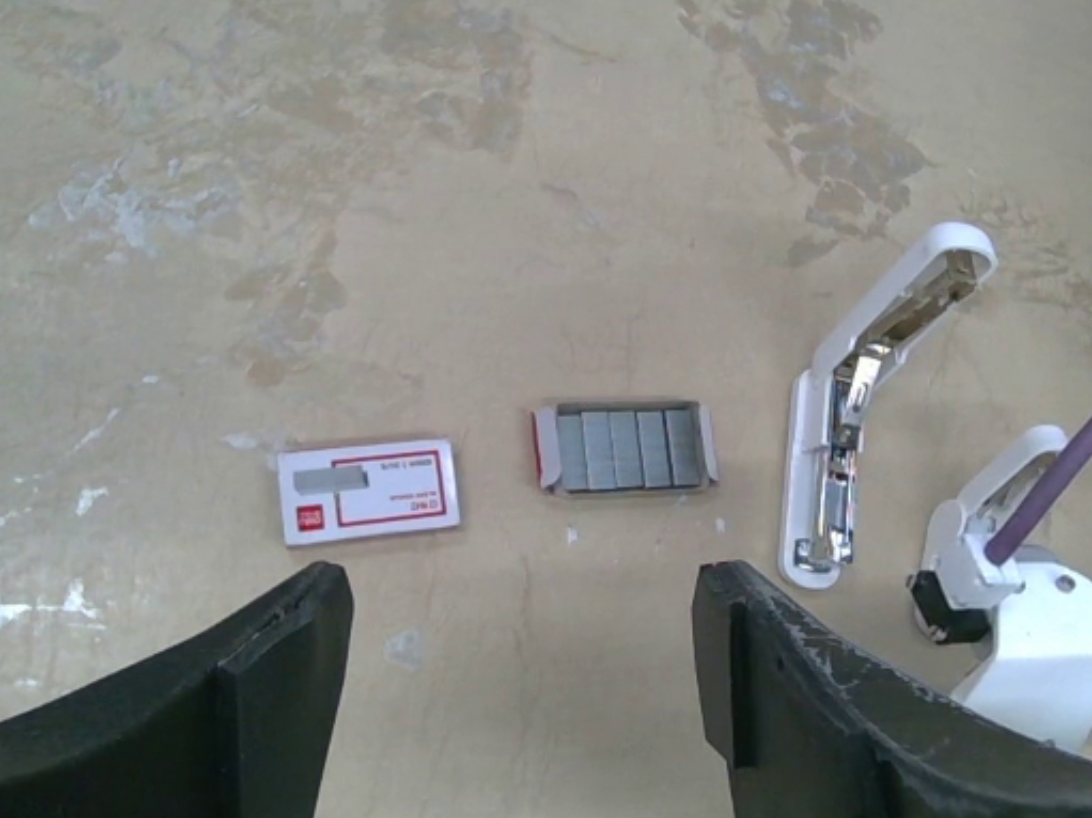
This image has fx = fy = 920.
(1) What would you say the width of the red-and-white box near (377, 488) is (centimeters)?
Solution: 3.7cm
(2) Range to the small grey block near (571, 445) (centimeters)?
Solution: 40.2cm
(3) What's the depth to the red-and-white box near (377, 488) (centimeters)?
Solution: 36.5cm
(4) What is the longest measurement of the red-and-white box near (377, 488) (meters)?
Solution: 0.068m
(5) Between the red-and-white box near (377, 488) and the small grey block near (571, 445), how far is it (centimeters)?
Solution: 8.7cm
